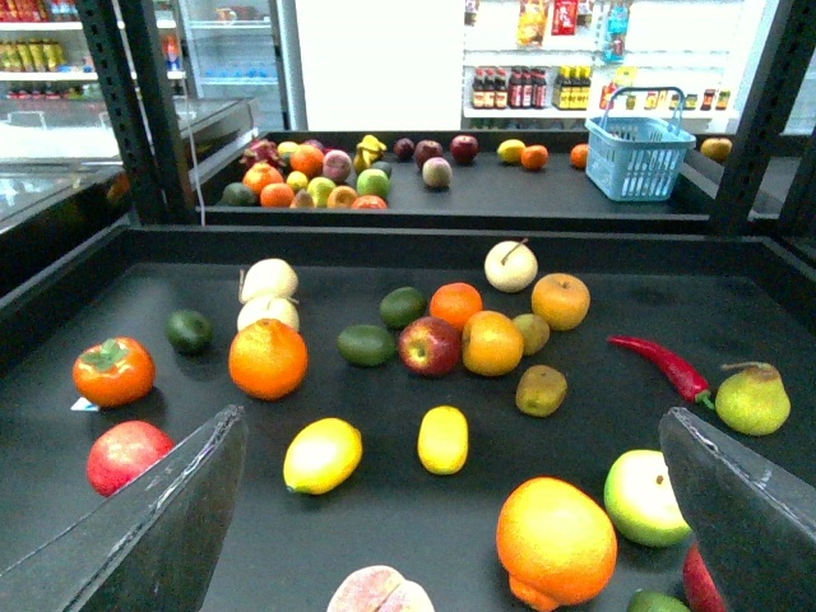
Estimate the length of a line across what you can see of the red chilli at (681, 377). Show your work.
Actual size ≈ 14.9 cm
Opposite edges: (628, 337), (711, 399)
Apparent size = √((711 - 628)² + (399 - 337)²) = 104 px
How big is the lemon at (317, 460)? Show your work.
Actual size ≈ 9.6 cm
Opposite edges: (289, 489), (352, 426)
Apparent size = √((352 - 289)² + (489 - 426)²) = 89 px
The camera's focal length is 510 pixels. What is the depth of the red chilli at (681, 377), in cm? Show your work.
Distance = focal length × actual size / apparent size = 510 × 14.9 / 104 = 73.1 cm
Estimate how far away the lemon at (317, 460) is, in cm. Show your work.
Distance = focal length × actual size / apparent size = 510 × 9.6 / 89 = 55.0 cm
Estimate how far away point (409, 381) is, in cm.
72.3
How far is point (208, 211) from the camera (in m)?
1.146
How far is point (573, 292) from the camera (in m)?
0.816
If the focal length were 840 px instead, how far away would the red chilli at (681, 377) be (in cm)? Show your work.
Distance = focal length × actual size / apparent size = 840 × 14.9 / 104 = 120.3 cm
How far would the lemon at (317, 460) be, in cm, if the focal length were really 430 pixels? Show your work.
Distance = focal length × actual size / apparent size = 430 × 9.6 / 89 = 46.4 cm
